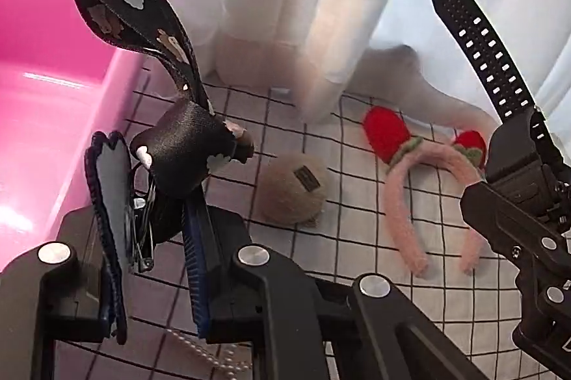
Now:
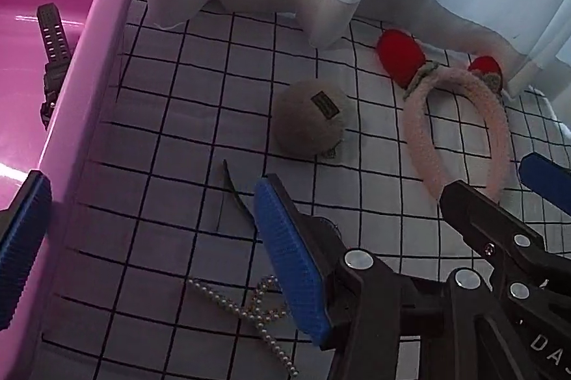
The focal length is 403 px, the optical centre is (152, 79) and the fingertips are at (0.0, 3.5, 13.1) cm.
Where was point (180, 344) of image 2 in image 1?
out of view
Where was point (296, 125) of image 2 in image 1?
[279, 196]
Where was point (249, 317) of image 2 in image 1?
[221, 366]
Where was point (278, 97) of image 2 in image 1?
[264, 168]
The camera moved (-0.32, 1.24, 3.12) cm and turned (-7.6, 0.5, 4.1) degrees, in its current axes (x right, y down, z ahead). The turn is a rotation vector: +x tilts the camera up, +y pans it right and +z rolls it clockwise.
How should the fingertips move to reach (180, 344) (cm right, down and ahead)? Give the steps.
In image 1: out of view, so can't triangulate
Depth by eye: about 24.3 cm
Right of the camera: about 2.0 cm
Down from the camera: about 19.1 cm
Offset = (right, down, depth) - fingertips = (2.0, 19.1, 24.3) - (0.0, 3.5, 13.1) = (2.0, 15.6, 11.2) cm
Is that point where the fingertips would close? no
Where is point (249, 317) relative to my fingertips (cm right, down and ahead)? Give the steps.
In image 1: (221, 366)
Lens distortion: too large to triangulate
Depth by eye: about 25.3 cm
Right of the camera: about 7.2 cm
Down from the camera: about 17.6 cm
Offset = (right, down, depth) - fingertips = (7.2, 17.6, 25.3) - (0.0, 3.5, 13.1) = (7.2, 14.1, 12.2) cm
Is that point where the fingertips would close? no
